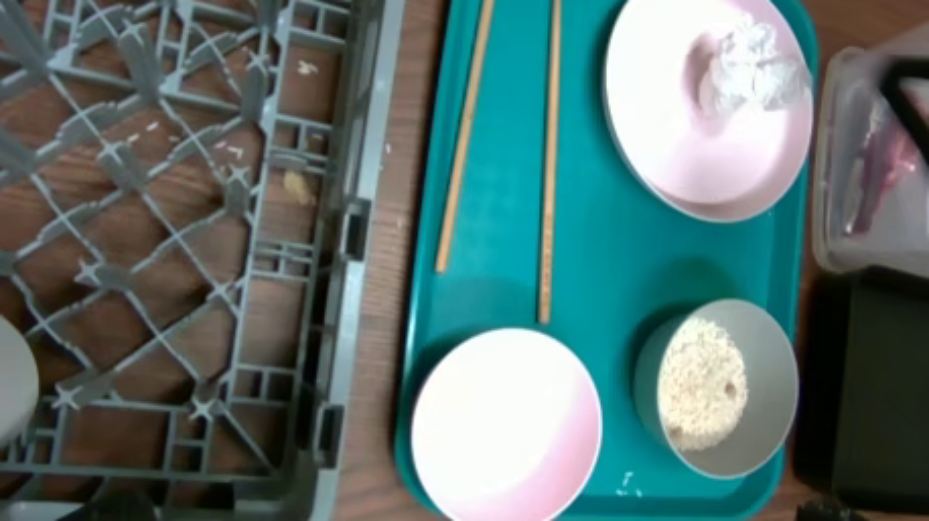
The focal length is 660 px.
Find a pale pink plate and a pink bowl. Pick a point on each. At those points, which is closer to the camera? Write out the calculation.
Pale pink plate: at (721, 165), depth ≈ 49.4 cm
Pink bowl: at (508, 402), depth ≈ 41.4 cm
Comparison: 41.4 < 49.4
Answer: pink bowl
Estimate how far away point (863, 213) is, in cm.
50.4
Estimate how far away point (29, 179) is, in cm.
33.0
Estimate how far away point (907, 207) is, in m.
0.465
